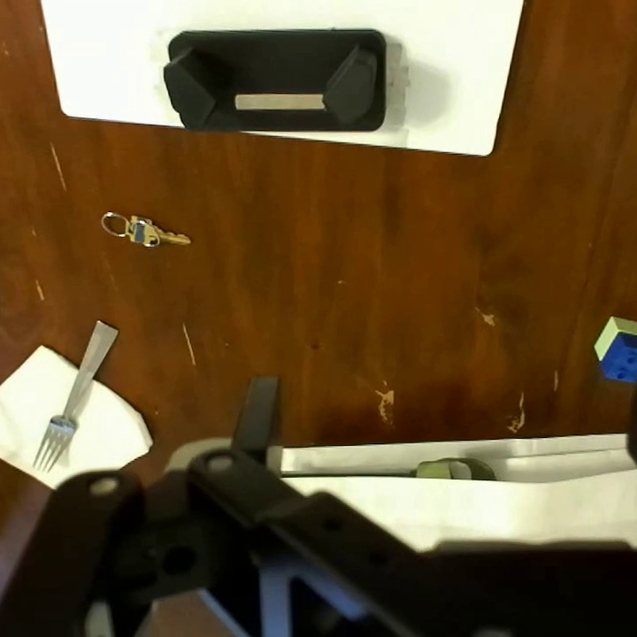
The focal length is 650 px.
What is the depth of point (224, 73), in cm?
41.4
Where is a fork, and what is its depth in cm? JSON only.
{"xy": [77, 399], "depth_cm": 62.5}
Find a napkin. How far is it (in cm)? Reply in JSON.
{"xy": [116, 433], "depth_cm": 64.6}
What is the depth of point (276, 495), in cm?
10.2
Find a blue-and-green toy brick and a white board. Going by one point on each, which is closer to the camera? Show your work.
Blue-and-green toy brick: at (629, 352), depth: about 48.9 cm
White board: at (106, 72), depth: about 43.7 cm
Compare the depths: 43.7 < 48.9
Answer: white board
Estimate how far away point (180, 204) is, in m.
0.49
